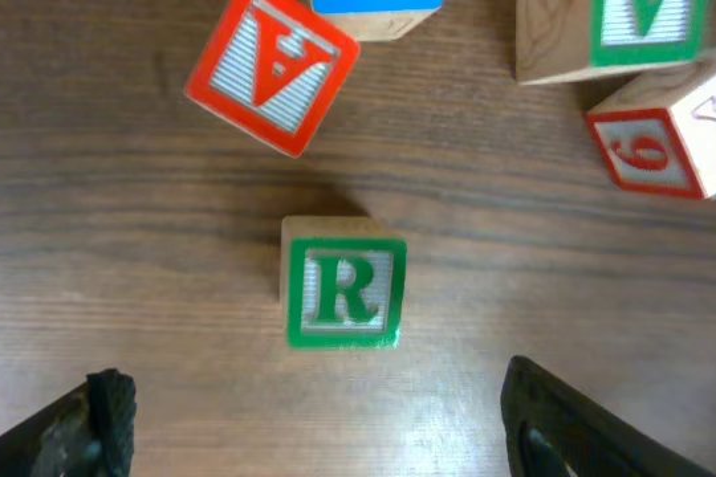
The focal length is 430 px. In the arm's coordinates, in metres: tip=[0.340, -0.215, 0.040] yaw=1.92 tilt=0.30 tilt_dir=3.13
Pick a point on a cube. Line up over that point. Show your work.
Cube: at (585, 39)
Where the gripper would land: (292, 356)
Offset right in the picture ~ 0.073 m
Offset up in the picture ~ 0.081 m
Picture right, in the arm's axes = (cos(yaw), sin(yaw)) = (cos(1.92), sin(1.92)) = (-0.342, 0.940)
Picture up, in the arm's axes = (-sin(yaw), cos(yaw)) = (-0.940, -0.342)
Move = offset right * picture right + offset up * picture up = 0.073 * (-0.342, 0.940) + 0.081 * (-0.940, -0.342) = (-0.101, 0.041) m
Goal = tip + move = (0.340, -0.215) + (-0.101, 0.041) = (0.239, -0.174) m
Length of the move = sqrt((-0.101)**2 + 0.041**2) = 0.109 m
Already lined up (within 0.02 m)? 0.109 >= 0.02, so no
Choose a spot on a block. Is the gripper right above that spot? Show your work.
Block: at (275, 65)
Where the gripper would land: (292, 356)
Offset right in the picture ~ -0.005 m
Offset up in the picture ~ 0.072 m
Picture right, in the arm's axes = (cos(yaw), sin(yaw)) = (cos(1.92), sin(1.92)) = (-0.342, 0.940)
Picture up, in the arm's axes = (-sin(yaw), cos(yaw)) = (-0.940, -0.342)
Move = offset right * picture right + offset up * picture up = -0.005 * (-0.342, 0.940) + 0.072 * (-0.940, -0.342) = (-0.066, -0.029) m
Goal = tip + move = (0.340, -0.215) + (-0.066, -0.029) = (0.274, -0.244) m
Length of the move = sqrt((-0.066)**2 + (-0.029)**2) = 0.072 m
Lined up (within 0.02 m)? 0.072 >= 0.02, so no
